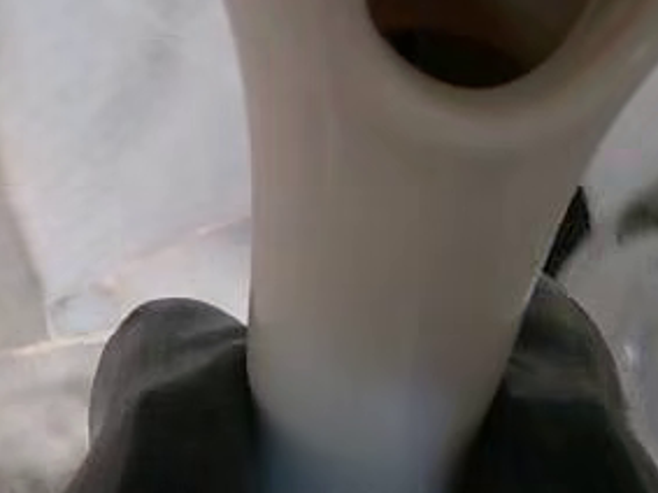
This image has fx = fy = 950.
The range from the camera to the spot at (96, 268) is 658 millimeters.
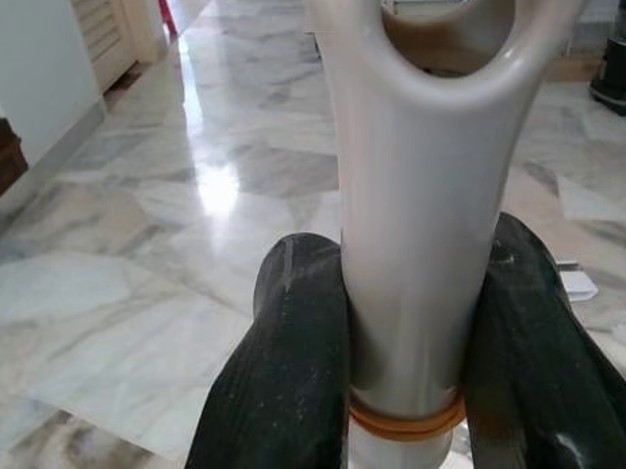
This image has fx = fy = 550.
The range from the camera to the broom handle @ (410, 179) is 62 millimeters.
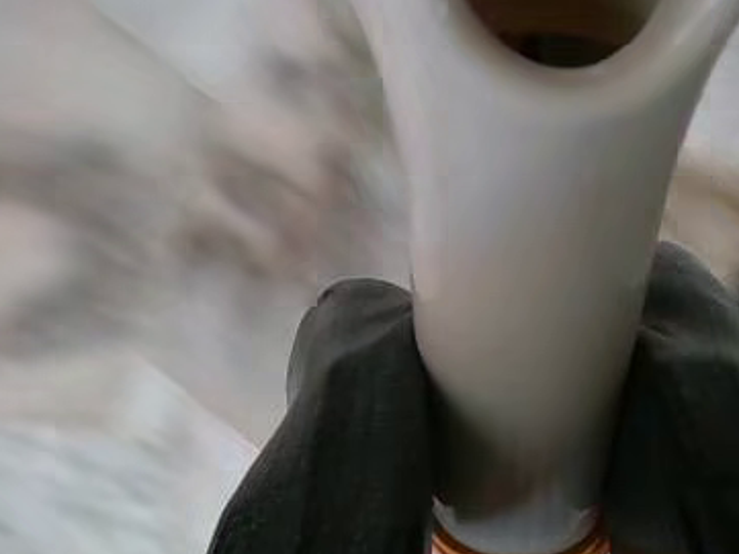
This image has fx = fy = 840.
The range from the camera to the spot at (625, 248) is 66 millimeters.
